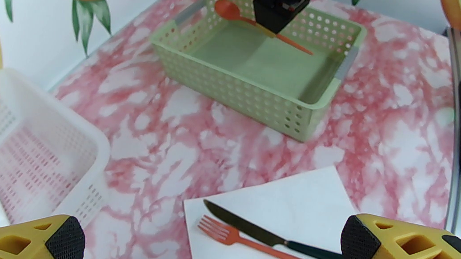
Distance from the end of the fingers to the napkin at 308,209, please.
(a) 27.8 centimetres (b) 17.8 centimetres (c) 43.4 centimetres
a
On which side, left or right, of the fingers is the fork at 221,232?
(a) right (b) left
a
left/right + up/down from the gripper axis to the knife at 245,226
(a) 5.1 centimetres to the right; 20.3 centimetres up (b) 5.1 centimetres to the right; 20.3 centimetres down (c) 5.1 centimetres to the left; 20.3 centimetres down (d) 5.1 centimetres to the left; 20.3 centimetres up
b
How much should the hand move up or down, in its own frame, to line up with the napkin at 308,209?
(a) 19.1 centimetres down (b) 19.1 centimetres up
a
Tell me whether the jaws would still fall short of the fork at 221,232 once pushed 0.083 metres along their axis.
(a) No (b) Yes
b
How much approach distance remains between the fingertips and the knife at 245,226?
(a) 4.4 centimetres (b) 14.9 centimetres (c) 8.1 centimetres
b
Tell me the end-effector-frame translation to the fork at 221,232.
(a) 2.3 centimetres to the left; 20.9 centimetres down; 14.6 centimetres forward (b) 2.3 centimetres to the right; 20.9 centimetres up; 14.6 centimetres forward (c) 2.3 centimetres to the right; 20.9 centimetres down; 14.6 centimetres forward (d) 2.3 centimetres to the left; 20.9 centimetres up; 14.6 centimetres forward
c
